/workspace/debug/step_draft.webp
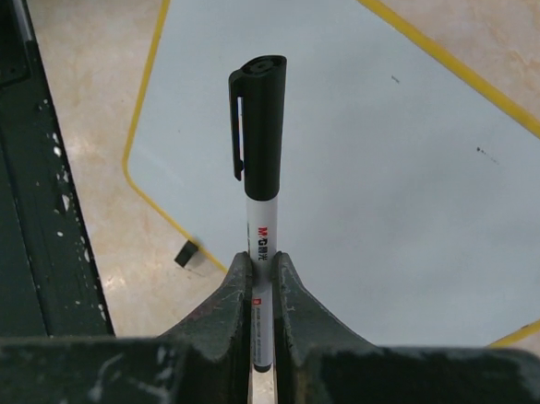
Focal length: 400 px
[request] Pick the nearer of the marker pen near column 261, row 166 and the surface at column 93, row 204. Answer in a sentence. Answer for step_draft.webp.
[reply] The marker pen near column 261, row 166 is the nearer one.
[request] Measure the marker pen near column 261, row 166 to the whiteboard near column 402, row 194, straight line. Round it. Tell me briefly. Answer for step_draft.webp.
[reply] Roughly 7 inches in a straight line.
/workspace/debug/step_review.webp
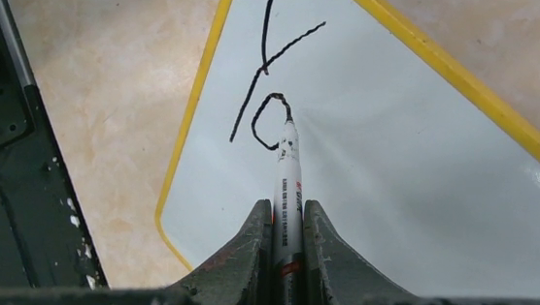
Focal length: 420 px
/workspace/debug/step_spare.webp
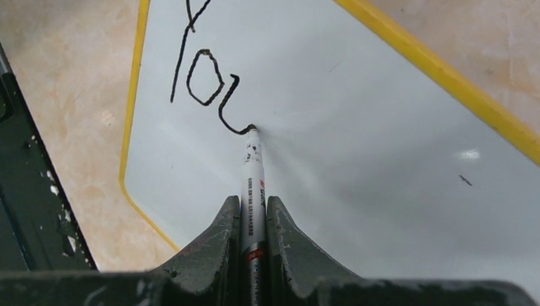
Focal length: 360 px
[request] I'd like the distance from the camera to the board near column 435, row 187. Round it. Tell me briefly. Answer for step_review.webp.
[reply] 6 inches, roughly.
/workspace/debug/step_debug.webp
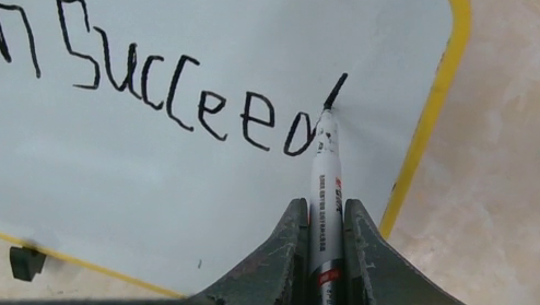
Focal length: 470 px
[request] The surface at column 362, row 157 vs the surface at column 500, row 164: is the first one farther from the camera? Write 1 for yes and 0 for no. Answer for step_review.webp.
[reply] 1
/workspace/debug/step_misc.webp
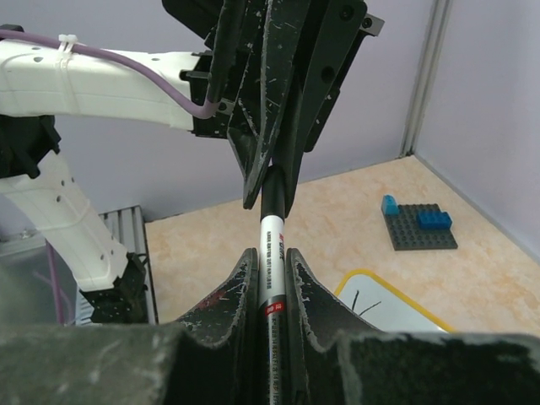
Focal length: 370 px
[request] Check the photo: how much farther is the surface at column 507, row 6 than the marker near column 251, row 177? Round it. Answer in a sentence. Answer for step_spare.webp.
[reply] It's 8 inches farther away.
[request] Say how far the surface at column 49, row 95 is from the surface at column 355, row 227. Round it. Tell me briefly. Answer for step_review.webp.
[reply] ~14 inches
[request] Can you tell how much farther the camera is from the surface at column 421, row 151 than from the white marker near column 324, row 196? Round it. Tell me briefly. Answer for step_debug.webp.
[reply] 2 inches.
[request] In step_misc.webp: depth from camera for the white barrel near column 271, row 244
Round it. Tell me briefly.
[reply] Depth: 6 inches.
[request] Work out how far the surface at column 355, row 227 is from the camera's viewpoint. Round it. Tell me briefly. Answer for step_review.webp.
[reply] Maybe 8 inches.
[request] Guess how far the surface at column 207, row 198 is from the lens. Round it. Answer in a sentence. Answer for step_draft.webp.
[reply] It's 15 inches away.
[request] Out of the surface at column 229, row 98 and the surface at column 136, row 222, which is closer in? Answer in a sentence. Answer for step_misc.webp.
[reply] The surface at column 229, row 98 is closer.
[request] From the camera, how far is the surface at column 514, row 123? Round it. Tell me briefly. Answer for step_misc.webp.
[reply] Estimated at 27 inches.
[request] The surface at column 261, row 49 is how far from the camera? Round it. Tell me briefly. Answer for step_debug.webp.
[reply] 7 inches from the camera.
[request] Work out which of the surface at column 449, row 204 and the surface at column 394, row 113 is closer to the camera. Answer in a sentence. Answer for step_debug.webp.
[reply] The surface at column 394, row 113 is closer to the camera.
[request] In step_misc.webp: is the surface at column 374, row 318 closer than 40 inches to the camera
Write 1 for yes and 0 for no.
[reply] 1
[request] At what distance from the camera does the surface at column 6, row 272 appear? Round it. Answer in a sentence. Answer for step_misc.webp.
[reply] It's roughly 28 inches from the lens.
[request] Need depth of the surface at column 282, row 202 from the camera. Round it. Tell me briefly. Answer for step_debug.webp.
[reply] 9 inches from the camera.
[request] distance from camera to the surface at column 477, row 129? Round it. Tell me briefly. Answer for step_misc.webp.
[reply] 31 inches, roughly.
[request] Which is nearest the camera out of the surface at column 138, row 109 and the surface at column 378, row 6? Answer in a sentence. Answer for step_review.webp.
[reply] The surface at column 378, row 6 is nearer the lens.
